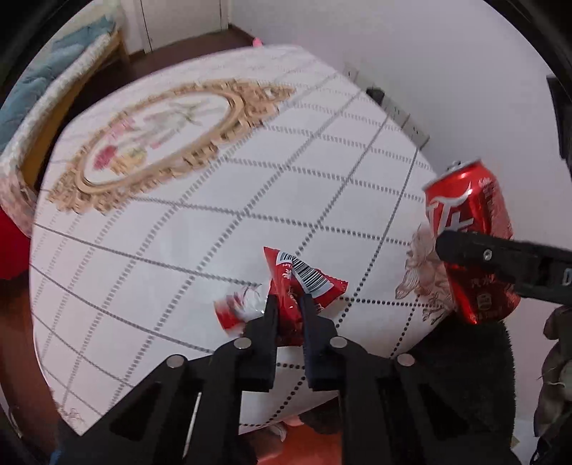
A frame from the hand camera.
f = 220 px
sensor-to-can at (x=472, y=229) distance ... 9.4 cm.
estimated 3D distance, the white checked tablecloth at (x=200, y=222) to the can at (x=472, y=229) ... 19.8 cm.
direct distance the spot at (x=254, y=274)–the spot at (x=161, y=245) ... 8.5 cm.
